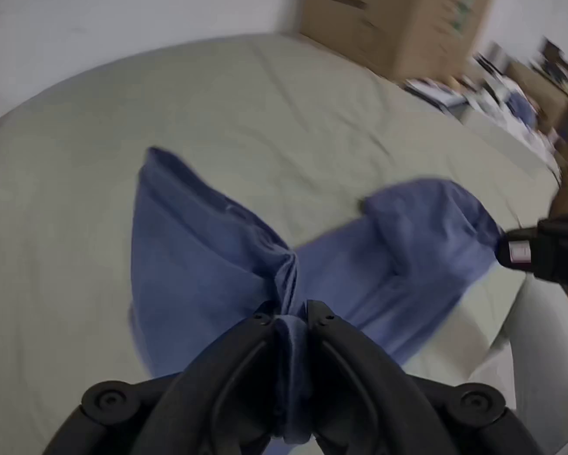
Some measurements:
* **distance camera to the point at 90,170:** 12.8 inches
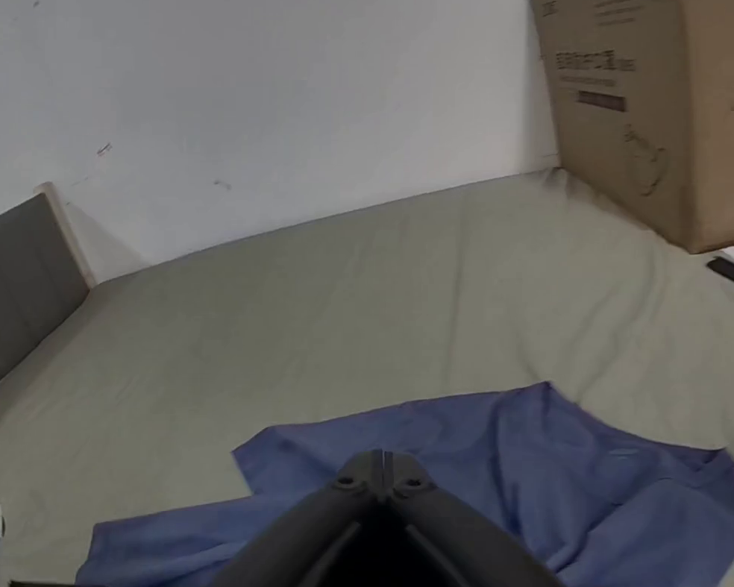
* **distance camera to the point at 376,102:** 39.7 inches
